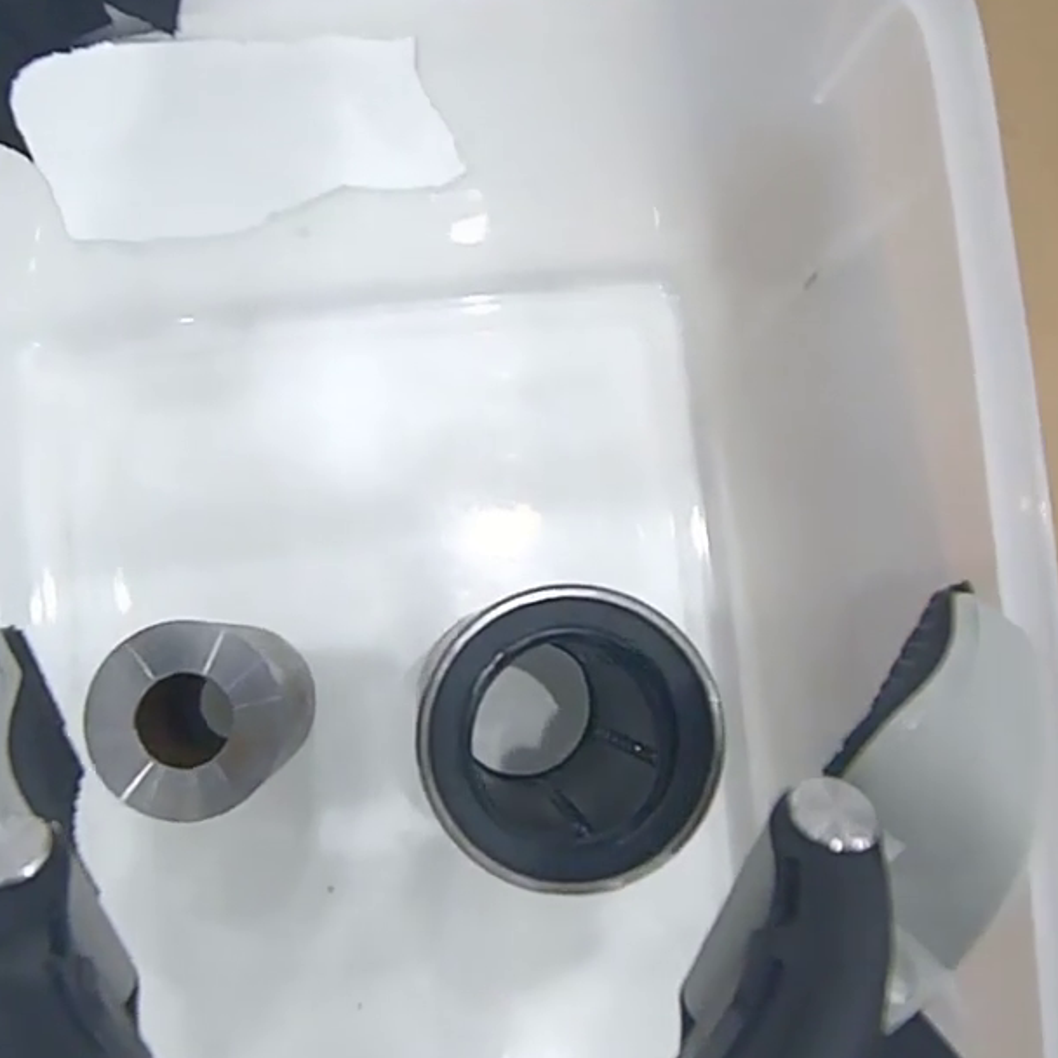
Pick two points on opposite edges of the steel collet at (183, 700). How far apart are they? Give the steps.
Real span: about 3.6 cm
Edges: (125, 642), (265, 782)
Span in the image = sqrt((265 - 125)^2 + (782 - 642)^2) = 198 px
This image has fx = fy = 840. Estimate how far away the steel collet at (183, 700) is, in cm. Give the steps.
Depth = focal length * real span / span in the image = 840 * 3.6 / 198 = 15.3 cm
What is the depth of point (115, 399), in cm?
20.8
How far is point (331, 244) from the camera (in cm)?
18.5
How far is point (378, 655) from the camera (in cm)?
20.7
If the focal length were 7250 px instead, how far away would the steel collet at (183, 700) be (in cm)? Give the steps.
Depth = focal length * real span / span in the image = 7250 * 3.6 / 198 = 131.8 cm
